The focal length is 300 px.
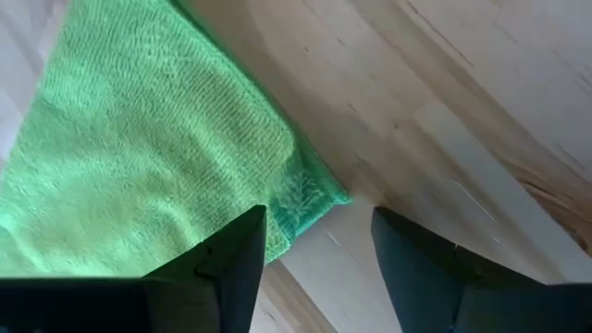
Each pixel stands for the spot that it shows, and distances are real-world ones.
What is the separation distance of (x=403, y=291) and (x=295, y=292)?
5.2 cm

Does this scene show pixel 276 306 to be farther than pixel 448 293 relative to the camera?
Yes

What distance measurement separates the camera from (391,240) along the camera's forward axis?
0.293ft

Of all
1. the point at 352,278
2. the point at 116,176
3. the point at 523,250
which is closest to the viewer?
the point at 523,250

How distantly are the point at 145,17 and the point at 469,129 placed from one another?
0.425 feet

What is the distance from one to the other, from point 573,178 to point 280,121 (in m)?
0.087

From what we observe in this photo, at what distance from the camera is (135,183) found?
14.0 centimetres

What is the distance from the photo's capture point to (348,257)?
0.110 meters

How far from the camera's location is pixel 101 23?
13.2cm

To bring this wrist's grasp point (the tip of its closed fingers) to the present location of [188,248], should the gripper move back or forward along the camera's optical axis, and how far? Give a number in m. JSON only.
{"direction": "forward", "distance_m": 0.025}

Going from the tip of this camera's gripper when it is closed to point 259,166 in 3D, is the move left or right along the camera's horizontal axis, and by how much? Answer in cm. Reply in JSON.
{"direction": "left", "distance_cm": 2.5}

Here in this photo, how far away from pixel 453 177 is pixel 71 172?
180 mm

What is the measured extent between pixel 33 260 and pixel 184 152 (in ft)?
0.459

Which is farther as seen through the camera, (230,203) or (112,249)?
(112,249)

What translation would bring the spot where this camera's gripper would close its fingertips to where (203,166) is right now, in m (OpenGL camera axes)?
(-0.049, 0.021, -0.014)

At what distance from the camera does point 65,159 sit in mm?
157

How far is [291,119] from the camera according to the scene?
109 mm

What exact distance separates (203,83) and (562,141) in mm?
118

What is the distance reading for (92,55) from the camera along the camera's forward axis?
0.450 feet

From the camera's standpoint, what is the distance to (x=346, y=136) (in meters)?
0.102

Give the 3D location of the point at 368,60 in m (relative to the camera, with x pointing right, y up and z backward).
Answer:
(0.022, 0.035, -0.095)

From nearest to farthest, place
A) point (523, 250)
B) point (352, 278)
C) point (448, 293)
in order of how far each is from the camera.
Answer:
point (448, 293), point (523, 250), point (352, 278)

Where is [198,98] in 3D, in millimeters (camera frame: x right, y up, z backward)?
(-40, 29, -121)

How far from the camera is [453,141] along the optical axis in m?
0.089

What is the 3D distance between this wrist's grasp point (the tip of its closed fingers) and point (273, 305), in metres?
0.048

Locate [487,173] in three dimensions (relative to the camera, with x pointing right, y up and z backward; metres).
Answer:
(0.055, -0.001, -0.087)

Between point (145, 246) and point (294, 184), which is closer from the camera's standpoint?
point (294, 184)
